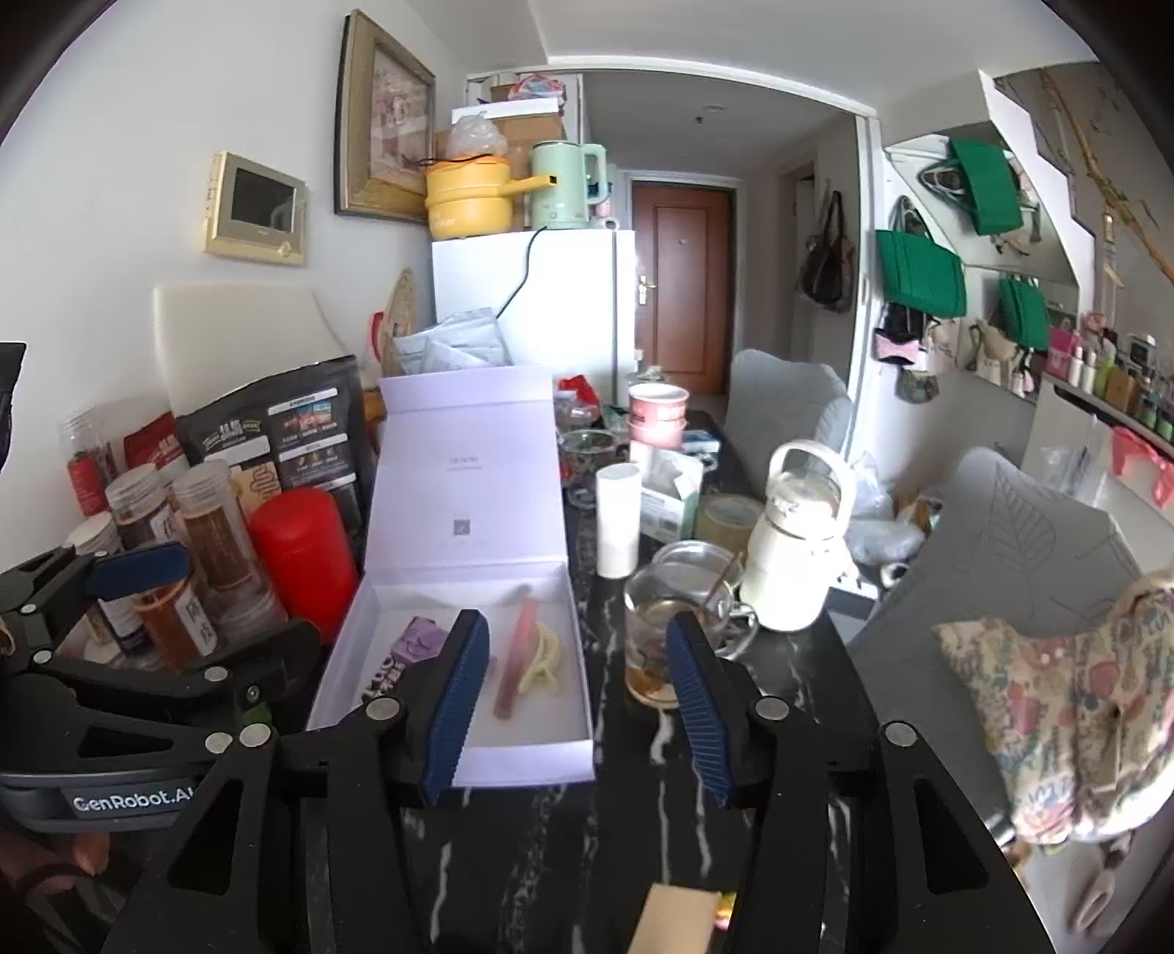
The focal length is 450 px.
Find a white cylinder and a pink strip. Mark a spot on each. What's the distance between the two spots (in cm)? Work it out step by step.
White cylinder: at (615, 521), depth ≈ 50.2 cm
Pink strip: at (517, 657), depth ≈ 39.3 cm
Offset across the image ≈ 15.4 cm
Depth offset = 50.2 − 39.3 = 10.9 cm
Straight-line distance = √(offset across the image² + depth offset²) = √(15.4² + 10.9²) = 18.9 cm
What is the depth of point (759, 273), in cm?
295.8
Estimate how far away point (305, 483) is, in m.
0.454
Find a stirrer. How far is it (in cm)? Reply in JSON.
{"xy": [720, 580], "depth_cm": 35.3}
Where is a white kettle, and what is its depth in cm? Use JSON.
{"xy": [795, 543], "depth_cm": 38.6}
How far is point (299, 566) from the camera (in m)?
0.373
